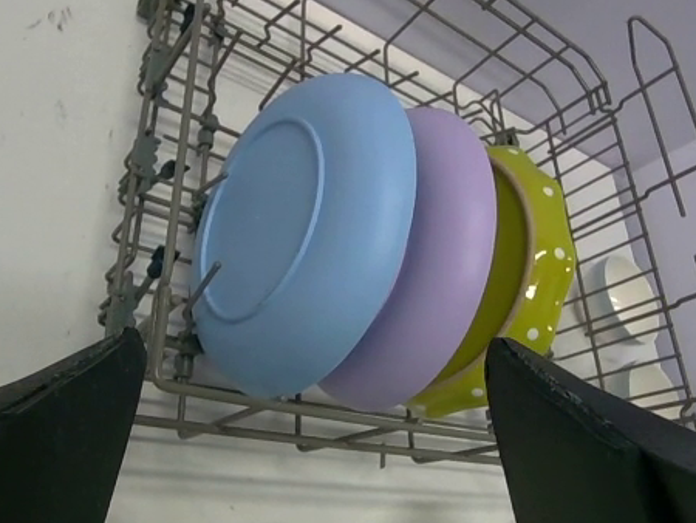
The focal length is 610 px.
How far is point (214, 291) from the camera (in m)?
0.354
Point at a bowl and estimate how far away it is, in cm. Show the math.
Pixel: (619, 304)
Endpoints: (617, 255), (626, 343)
Span in pixels = sqrt((626 - 617)^2 + (343 - 255)^2) = 88 px
Real span ≈ 12.1 cm
Distance = focal length * real span / span in pixels = 610 * 12.1 / 88 = 83.9 cm
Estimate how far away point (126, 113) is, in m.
0.478
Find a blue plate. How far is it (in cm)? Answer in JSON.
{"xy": [305, 225], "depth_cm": 30.4}
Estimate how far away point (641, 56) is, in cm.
77.2
